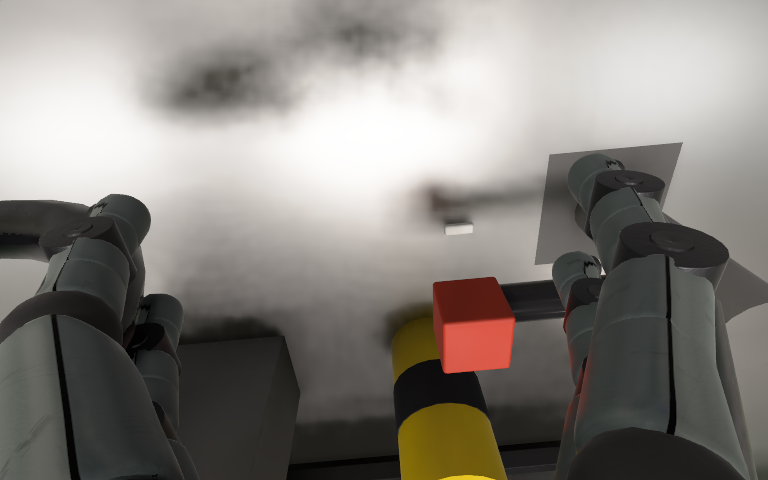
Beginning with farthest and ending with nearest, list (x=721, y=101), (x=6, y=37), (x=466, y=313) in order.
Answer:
(x=721, y=101) > (x=6, y=37) > (x=466, y=313)

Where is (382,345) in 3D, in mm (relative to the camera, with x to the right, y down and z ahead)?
(-1, 99, 371)

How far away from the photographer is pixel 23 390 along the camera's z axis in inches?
2.09

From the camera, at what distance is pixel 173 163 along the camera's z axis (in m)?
0.28

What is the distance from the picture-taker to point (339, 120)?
265mm

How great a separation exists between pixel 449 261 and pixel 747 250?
9.99 inches

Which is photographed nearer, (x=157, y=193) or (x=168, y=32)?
(x=168, y=32)

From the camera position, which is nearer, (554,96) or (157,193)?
(554,96)

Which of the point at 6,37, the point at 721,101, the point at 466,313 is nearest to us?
the point at 466,313

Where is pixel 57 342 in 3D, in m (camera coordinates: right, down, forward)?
(-0.050, 0.016, 0.061)

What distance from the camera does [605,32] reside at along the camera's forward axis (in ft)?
0.80

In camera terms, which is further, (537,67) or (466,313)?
(537,67)

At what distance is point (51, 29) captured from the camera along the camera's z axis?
23.1 cm

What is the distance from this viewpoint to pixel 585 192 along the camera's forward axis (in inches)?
4.47

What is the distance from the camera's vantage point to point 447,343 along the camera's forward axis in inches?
7.58

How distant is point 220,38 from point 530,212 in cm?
24.4

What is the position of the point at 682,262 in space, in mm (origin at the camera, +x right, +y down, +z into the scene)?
(52, 4, 69)

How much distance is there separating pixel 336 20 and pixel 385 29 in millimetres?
30

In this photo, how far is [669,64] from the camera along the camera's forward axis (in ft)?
0.84

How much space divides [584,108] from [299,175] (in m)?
0.20

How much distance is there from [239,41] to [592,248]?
302 millimetres

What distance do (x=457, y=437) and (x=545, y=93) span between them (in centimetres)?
23.3

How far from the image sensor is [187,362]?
0.34 m
